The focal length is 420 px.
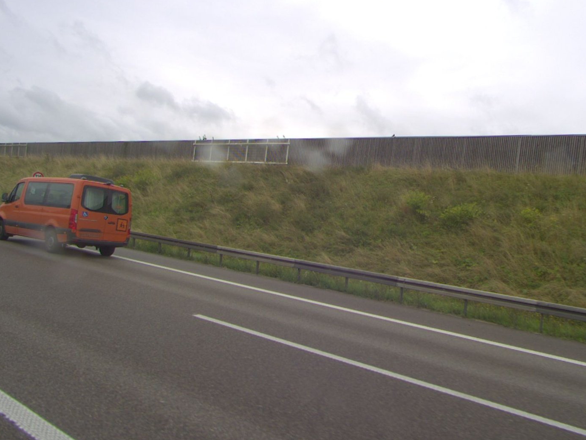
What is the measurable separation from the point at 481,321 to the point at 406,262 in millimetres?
6136

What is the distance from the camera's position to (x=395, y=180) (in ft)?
78.4

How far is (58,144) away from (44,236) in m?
44.3

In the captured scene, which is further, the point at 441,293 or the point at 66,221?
the point at 66,221

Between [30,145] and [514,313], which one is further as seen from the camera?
[30,145]

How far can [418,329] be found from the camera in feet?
27.5

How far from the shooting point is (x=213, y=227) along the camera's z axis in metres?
24.7

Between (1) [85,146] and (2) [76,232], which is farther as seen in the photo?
(1) [85,146]

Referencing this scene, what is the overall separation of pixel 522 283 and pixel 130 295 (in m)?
12.8

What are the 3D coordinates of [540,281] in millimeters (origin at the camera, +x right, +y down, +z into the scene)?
(8829, 2097, 14099)

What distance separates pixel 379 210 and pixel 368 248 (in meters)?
3.05

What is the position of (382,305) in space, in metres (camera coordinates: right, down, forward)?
(2.49, 2.27, 11.35)

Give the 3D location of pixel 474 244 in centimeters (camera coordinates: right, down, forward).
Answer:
(766, 96, 1699)

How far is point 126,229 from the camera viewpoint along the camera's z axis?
13548 millimetres

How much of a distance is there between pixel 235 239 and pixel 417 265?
10257 mm

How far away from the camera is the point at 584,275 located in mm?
13484

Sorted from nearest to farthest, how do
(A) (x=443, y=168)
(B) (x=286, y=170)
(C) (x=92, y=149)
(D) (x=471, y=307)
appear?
(D) (x=471, y=307) < (A) (x=443, y=168) < (B) (x=286, y=170) < (C) (x=92, y=149)

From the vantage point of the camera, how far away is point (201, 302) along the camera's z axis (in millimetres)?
8523

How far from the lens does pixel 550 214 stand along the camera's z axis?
17.3 m

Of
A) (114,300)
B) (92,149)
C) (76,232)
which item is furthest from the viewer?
(92,149)

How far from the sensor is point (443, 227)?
60.5 feet

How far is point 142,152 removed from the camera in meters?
42.9

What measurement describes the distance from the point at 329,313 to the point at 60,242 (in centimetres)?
932
